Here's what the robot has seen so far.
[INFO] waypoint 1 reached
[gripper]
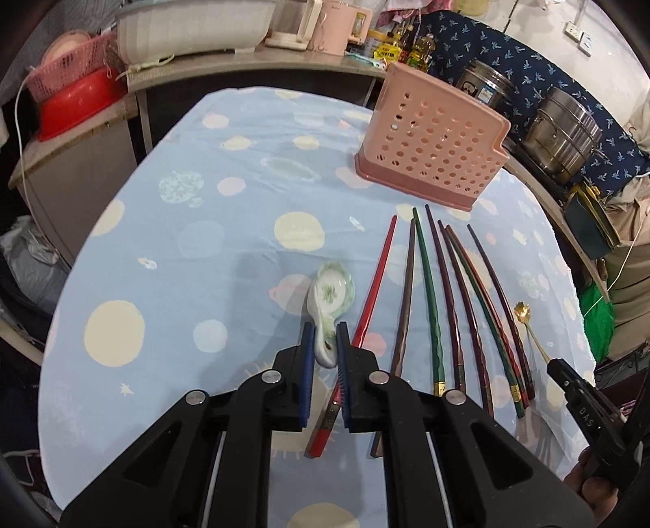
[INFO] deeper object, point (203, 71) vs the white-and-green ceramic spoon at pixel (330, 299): point (203, 71)
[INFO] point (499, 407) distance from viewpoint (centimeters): 16.5
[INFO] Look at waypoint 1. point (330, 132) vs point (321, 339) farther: point (330, 132)
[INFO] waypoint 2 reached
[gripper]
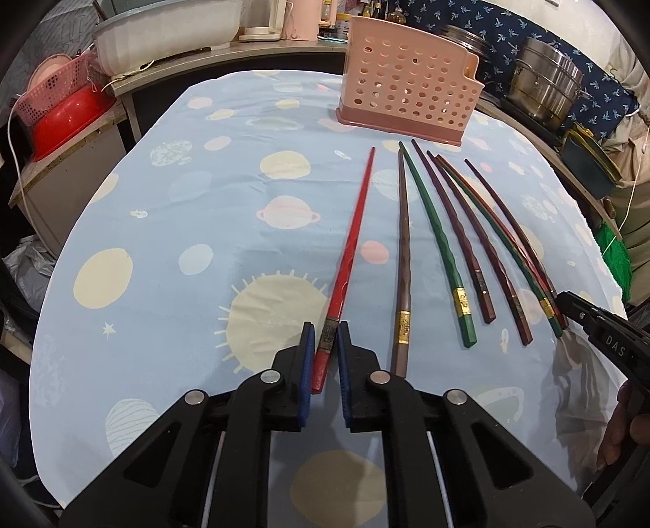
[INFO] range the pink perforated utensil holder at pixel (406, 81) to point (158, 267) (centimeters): 31.4
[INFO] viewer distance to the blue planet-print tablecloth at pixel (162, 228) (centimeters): 15.8
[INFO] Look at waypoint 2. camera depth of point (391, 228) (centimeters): 18.3
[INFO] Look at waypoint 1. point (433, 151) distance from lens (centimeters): 25.3
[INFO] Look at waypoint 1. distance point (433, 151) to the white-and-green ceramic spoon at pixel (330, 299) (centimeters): 22.3
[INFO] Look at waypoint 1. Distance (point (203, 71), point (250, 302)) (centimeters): 47.8
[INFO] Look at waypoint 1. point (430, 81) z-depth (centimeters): 18.5
